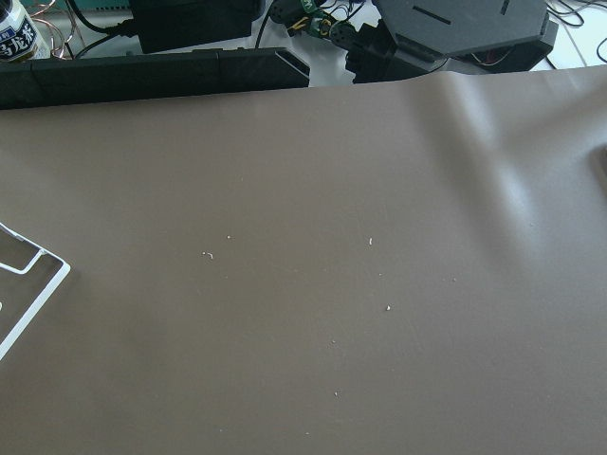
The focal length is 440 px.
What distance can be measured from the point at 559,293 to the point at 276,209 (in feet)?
1.024

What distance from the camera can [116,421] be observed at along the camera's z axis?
368 mm

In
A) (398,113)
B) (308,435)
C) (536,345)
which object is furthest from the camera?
(398,113)

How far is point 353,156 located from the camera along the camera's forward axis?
19.55 inches

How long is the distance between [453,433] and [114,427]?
297 mm

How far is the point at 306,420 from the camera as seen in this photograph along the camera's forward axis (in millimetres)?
388

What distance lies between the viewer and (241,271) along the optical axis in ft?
1.411

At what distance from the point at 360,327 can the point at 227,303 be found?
5.12 inches

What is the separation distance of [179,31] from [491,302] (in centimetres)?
53.9

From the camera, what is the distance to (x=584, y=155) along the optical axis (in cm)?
54.2

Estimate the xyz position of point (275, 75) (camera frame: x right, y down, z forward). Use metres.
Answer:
(-0.033, -0.177, 0.504)

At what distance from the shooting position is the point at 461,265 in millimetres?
464

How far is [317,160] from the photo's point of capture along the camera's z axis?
48.8 cm

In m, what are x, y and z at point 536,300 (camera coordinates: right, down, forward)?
(0.243, 0.073, 0.461)

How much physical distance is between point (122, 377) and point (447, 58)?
512mm

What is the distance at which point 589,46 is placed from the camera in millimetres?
777

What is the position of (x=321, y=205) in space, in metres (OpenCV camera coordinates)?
(0.019, -0.026, 0.468)

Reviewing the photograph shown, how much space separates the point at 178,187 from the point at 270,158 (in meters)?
0.102

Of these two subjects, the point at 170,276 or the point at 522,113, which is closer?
the point at 170,276

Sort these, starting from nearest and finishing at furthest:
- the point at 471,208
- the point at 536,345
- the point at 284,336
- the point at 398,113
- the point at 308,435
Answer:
the point at 308,435, the point at 284,336, the point at 536,345, the point at 471,208, the point at 398,113

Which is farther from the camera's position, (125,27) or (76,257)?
(125,27)

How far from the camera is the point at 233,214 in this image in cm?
45.1
